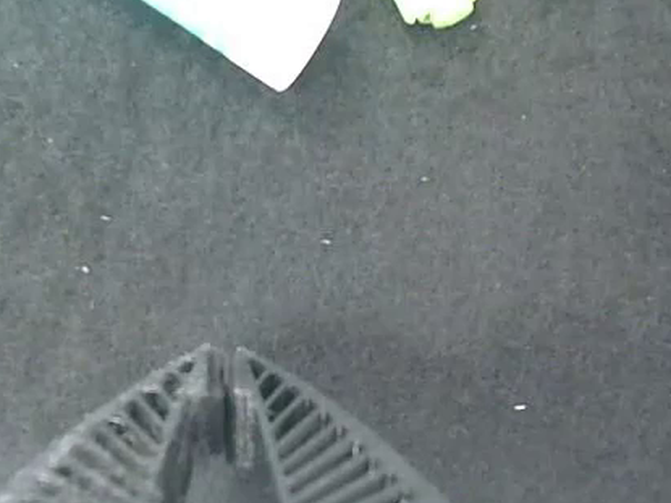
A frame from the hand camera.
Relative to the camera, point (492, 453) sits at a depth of 14.3cm.
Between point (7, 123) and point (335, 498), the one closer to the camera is point (335, 498).
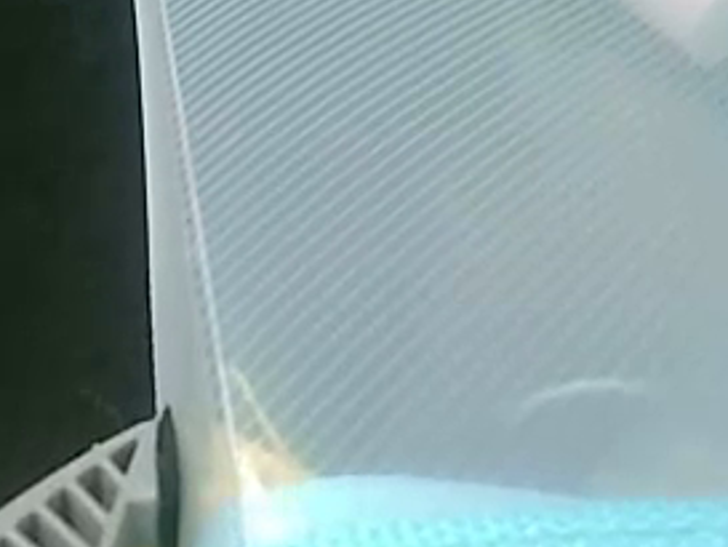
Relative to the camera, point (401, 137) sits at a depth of 20.3cm.
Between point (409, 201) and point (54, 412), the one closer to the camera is point (409, 201).
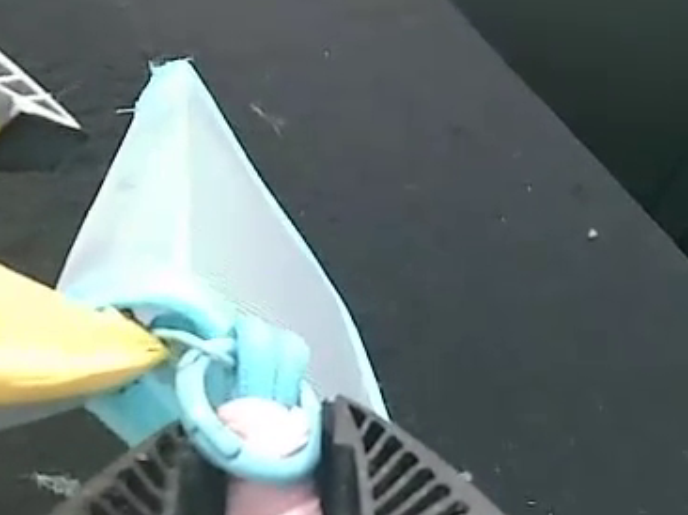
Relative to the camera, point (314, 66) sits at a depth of 46.2cm.
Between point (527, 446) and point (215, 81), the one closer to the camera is point (527, 446).
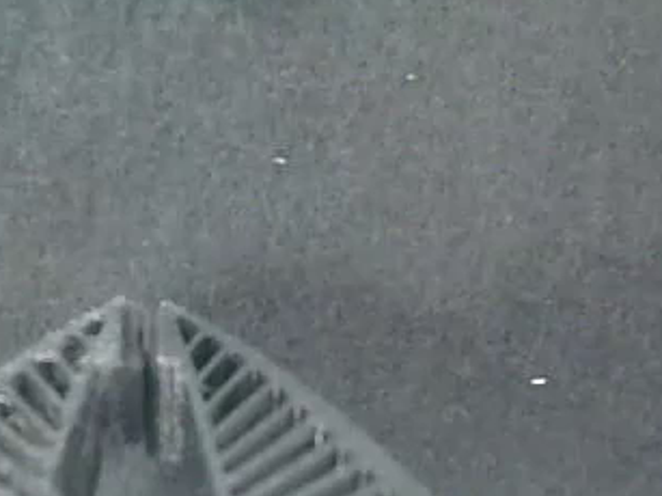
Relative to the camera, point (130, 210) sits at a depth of 13.9cm.
